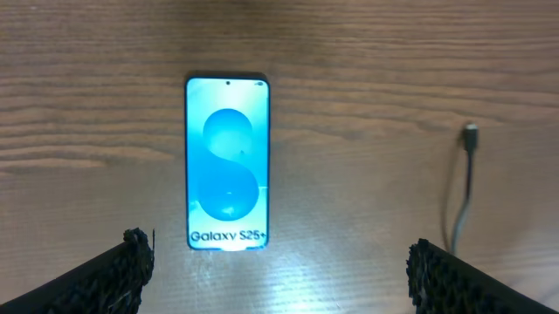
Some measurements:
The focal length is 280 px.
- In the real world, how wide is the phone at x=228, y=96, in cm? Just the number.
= 7.3
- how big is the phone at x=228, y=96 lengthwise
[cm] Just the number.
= 16.3
